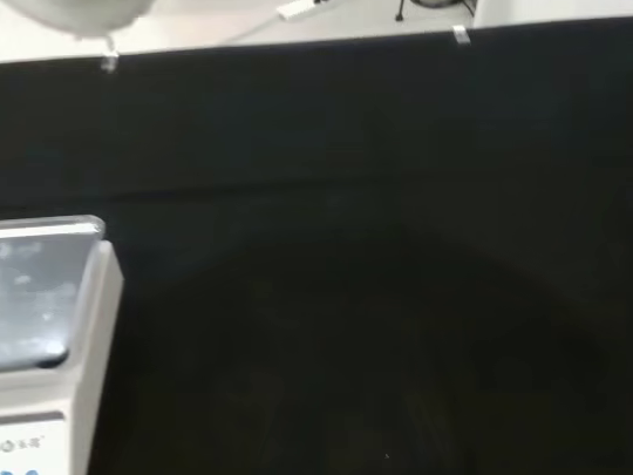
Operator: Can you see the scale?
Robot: Yep
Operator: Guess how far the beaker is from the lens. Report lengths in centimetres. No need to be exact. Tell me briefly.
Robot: The camera can't see the beaker from here.
